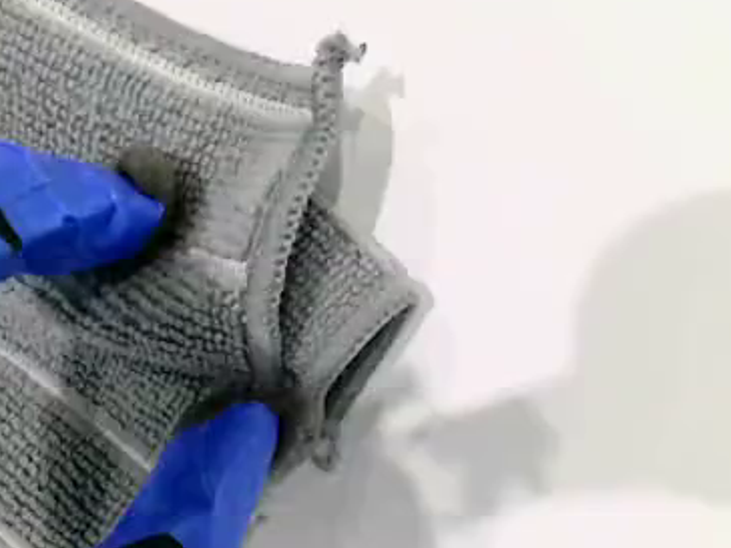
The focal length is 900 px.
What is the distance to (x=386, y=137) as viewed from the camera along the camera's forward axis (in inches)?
5.84

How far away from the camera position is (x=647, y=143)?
0.137 meters

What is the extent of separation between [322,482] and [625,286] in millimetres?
65

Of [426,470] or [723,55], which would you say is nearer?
[723,55]

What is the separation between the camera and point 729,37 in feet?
0.427

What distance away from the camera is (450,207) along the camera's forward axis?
0.149 meters

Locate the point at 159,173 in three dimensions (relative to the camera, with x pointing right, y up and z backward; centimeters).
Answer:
(-3.3, 1.6, -14.7)

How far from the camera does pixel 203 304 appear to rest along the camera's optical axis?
0.483 ft

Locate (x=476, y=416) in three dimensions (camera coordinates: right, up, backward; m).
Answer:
(0.019, -0.025, -0.157)

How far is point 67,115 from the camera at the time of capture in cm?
15.6

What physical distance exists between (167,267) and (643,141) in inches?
3.03

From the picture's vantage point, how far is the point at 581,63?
0.449 feet

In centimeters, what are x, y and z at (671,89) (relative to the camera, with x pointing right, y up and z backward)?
(4.4, 2.6, -13.4)

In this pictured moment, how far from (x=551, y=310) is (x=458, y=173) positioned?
2.7 centimetres

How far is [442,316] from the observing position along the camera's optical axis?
0.506ft

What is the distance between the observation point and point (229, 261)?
0.478 ft

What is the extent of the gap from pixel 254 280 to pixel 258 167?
0.059ft

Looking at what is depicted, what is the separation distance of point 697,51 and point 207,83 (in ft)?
0.244

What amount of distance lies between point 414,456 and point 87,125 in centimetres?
8.1
